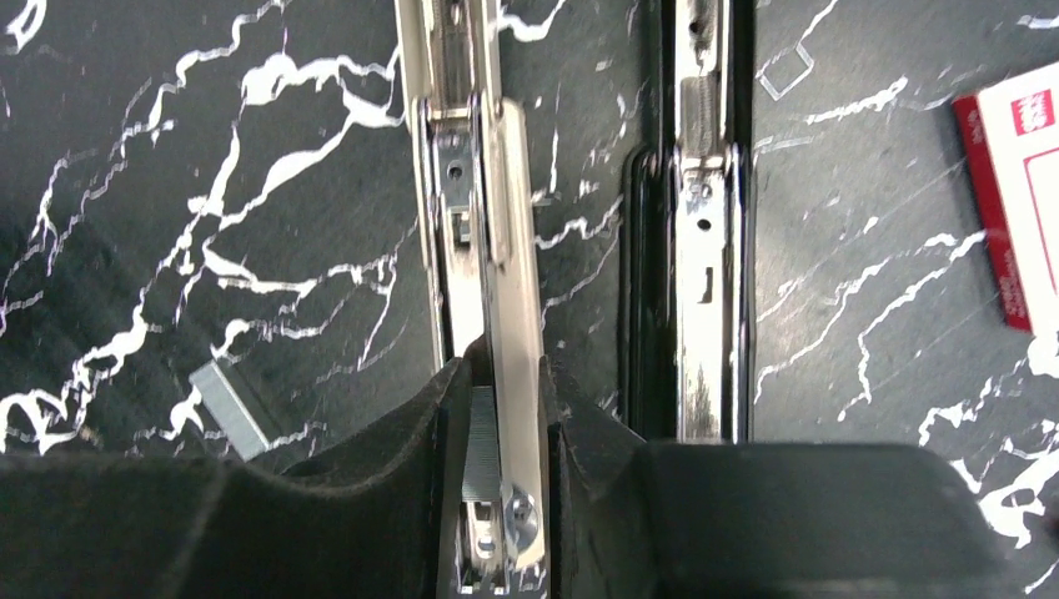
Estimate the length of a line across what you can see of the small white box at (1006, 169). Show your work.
Actual size ~ 6.6 cm
Edges: (1006, 80), (1006, 321)
Size in pixels = 321 - 80 = 241 px
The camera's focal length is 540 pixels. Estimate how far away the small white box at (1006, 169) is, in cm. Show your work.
Distance = focal length * actual size / size in pixels = 540 * 6.6 / 241 = 14.8 cm
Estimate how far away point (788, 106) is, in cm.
15.5
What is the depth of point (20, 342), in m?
0.20
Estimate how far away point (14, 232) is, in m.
0.20
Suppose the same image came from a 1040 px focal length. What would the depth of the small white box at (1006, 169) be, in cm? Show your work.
Distance = focal length * actual size / size in pixels = 1040 * 6.6 / 241 = 28.5 cm
